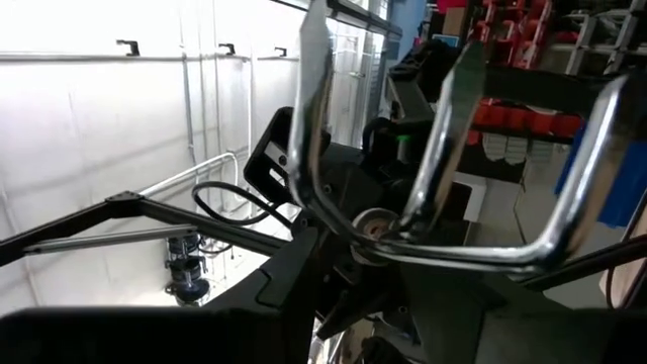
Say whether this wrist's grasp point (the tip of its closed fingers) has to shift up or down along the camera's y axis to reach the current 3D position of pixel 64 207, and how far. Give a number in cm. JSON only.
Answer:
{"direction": "down", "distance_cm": 12.6}

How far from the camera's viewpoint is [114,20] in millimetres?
1955

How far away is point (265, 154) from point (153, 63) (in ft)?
8.196

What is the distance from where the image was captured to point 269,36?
3.210 meters

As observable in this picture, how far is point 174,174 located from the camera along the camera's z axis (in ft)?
8.723

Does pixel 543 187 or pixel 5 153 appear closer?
pixel 5 153

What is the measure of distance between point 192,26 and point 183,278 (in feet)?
6.572

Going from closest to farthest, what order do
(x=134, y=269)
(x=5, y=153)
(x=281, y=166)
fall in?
1. (x=281, y=166)
2. (x=5, y=153)
3. (x=134, y=269)

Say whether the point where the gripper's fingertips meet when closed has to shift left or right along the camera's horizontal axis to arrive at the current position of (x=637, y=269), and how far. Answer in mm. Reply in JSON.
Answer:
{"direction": "right", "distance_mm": 476}

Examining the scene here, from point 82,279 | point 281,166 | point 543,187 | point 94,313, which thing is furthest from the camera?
point 543,187

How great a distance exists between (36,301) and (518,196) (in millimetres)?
5237

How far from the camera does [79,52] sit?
1.833 meters

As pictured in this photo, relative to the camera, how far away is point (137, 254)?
2.431m

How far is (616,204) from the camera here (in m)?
1.773

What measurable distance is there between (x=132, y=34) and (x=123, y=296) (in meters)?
1.832

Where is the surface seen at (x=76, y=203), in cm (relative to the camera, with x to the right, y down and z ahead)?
(-156.6, 12.3, 202.9)

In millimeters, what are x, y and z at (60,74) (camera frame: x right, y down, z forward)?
(-1471, -610, 1788)

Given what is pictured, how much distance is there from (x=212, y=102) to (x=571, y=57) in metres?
2.538

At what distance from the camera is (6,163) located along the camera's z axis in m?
1.683

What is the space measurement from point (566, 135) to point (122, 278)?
3.290 metres

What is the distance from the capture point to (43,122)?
177.8 centimetres

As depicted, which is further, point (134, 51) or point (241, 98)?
point (241, 98)

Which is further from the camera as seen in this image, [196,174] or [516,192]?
[516,192]

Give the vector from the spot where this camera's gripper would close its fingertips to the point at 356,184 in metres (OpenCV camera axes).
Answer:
(0.006, -0.018, 0.061)

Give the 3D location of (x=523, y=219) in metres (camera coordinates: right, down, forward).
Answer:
(2.507, 0.452, 4.088)

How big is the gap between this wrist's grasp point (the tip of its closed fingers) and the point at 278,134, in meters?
0.111

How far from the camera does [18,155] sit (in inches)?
67.57
